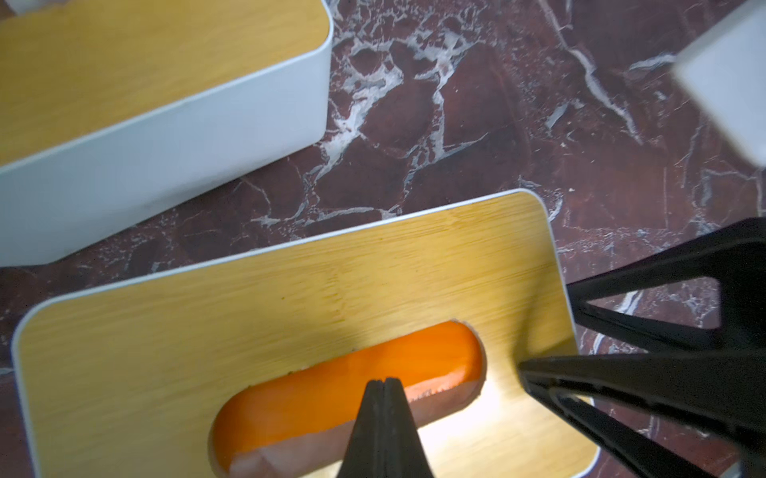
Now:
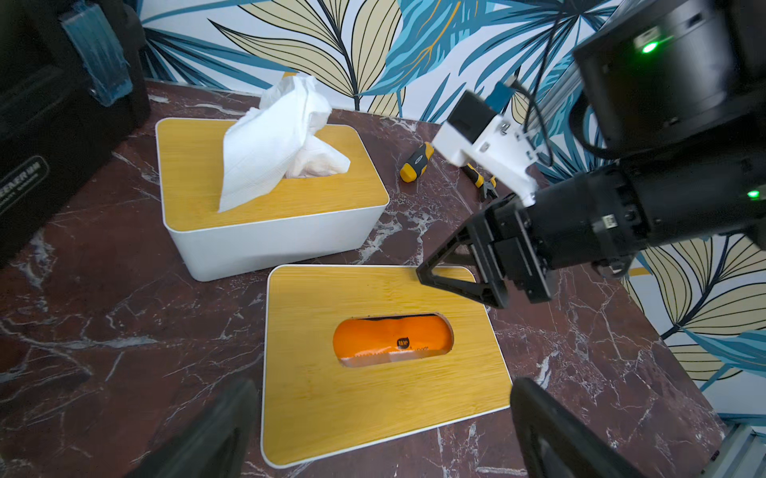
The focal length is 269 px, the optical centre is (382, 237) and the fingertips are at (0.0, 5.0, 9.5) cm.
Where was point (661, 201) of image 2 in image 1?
out of view
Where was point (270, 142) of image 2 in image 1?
out of view
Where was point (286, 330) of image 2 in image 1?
[86, 461]
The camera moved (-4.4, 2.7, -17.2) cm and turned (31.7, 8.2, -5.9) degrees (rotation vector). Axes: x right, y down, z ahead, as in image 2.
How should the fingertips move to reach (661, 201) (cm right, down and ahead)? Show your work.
Match in image 1: out of view, so can't triangulate
Estimated depth ≈ 14.7 cm
Right of the camera = (x − centre x) × depth ÷ focal length = (661 − 382) × 14.7 ÷ 269 = 15.2 cm
Down from the camera = (y − centre y) × depth ÷ focal length = (201 − 237) × 14.7 ÷ 269 = -2.0 cm
Offset = (right, down, depth) − fingertips = (15.2, -2.0, 14.7) − (0.0, 5.0, 9.5) = (15.2, -7.0, 5.2) cm
Would the fingertips close on that exact spot? no
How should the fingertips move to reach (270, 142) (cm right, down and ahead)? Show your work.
Match in image 1: out of view, so can't triangulate
Estimated depth ≈ 20.6 cm
Right of the camera ≈ -8.6 cm
Down from the camera ≈ -6.9 cm
Offset = (right, down, depth) − fingertips = (-8.6, -6.9, 20.6) − (0.0, 5.0, 9.5) = (-8.6, -11.9, 11.1) cm
Would the fingertips close on that exact spot? no
